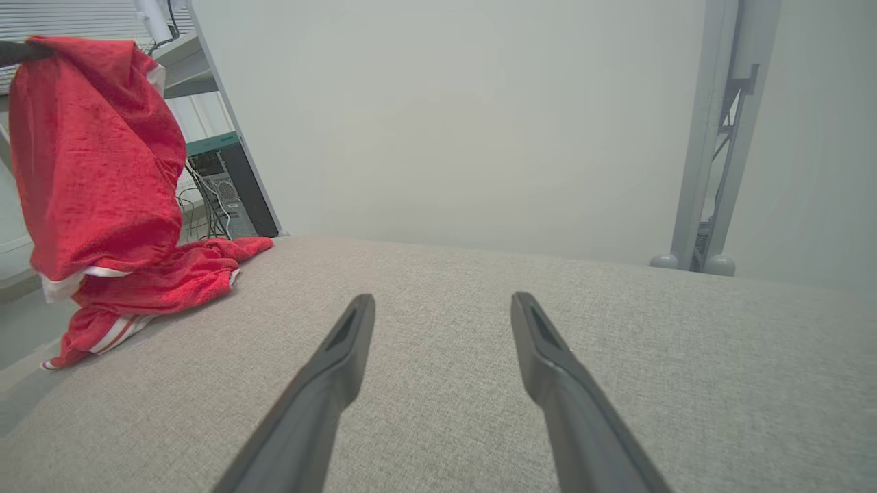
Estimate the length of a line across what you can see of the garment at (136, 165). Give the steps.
Actual size ≈ 27.2 cm
Opposite edges: (117, 40), (159, 316)
Size in pixels = √((159 - 117)² + (316 - 40)²) = 279 px
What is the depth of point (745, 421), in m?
0.14
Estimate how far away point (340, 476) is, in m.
0.15
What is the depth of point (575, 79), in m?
0.47
